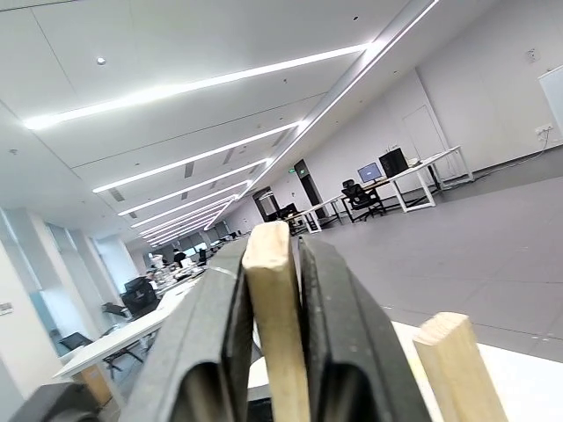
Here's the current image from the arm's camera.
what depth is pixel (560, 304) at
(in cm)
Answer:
130.9 centimeters from the camera.
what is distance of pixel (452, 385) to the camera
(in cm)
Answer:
Roughly 16.1 centimeters from the viewpoint.
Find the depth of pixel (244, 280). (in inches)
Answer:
The camera is 2.9 inches from pixel (244, 280).
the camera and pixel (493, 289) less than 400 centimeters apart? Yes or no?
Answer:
Yes.
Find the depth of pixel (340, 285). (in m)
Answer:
It's 0.067 meters away.
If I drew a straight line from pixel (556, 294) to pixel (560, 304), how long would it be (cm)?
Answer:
Around 10.2 centimeters.
